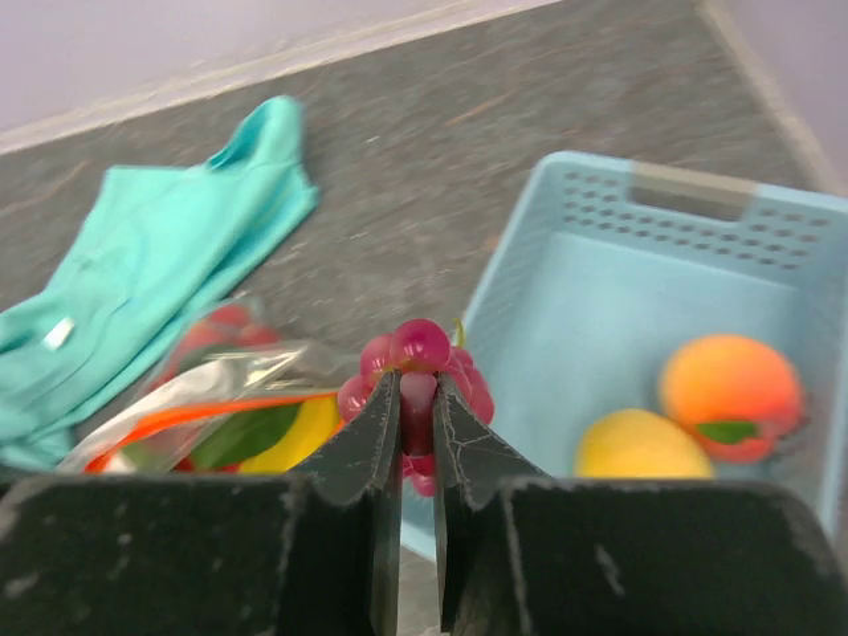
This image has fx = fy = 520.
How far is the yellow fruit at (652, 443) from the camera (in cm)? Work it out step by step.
True size ≈ 6.7 cm
Endpoints: (581, 443), (696, 443)
Apparent size = 696 - 581 = 115 px
Distance from the camera = focal length × true size / apparent size = 520 × 6.7 / 115 = 30.3 cm
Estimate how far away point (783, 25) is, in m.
0.470
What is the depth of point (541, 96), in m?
0.544
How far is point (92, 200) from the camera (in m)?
0.621
